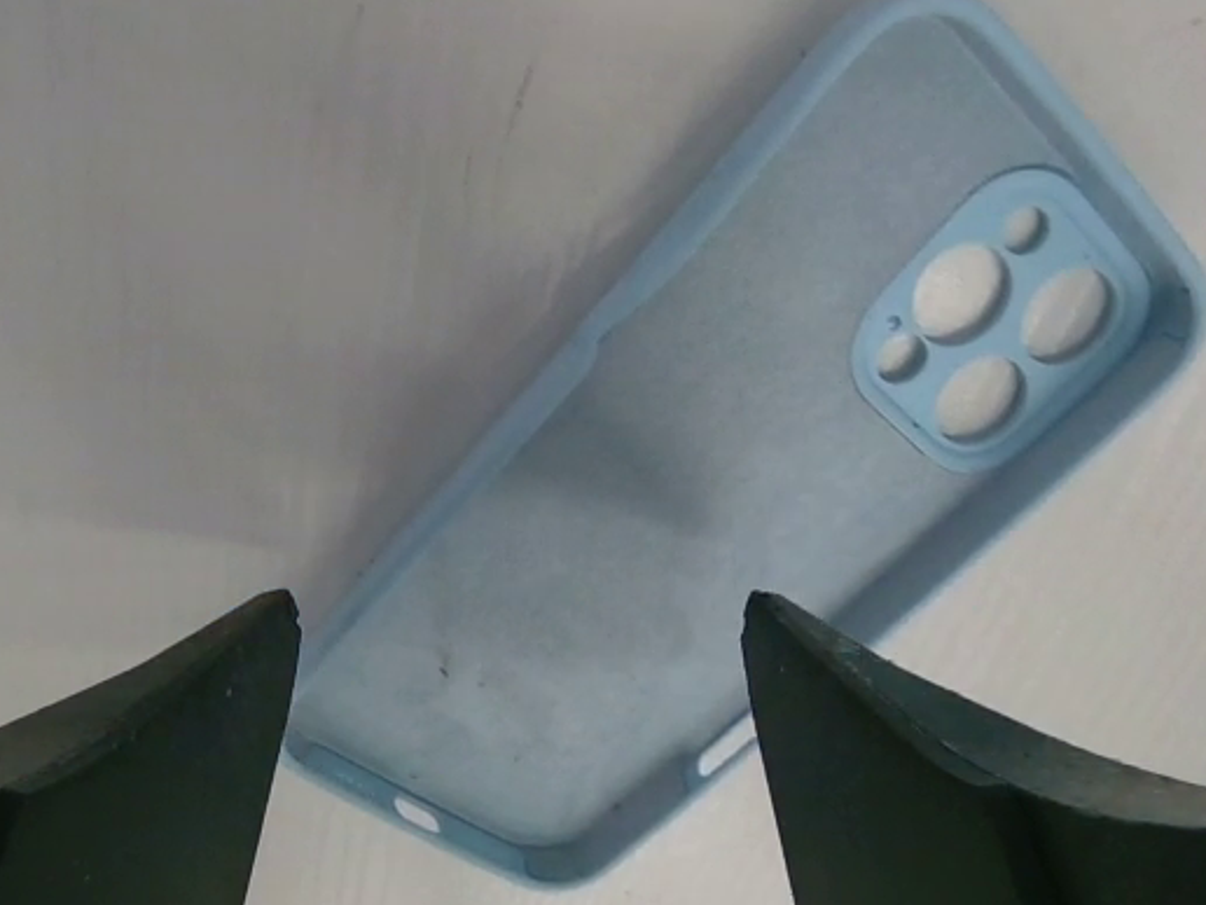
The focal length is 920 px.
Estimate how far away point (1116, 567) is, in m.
0.18
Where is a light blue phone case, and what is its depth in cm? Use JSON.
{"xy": [527, 691], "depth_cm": 18.1}
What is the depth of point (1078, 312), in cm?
15.6
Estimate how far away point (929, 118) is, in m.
0.14
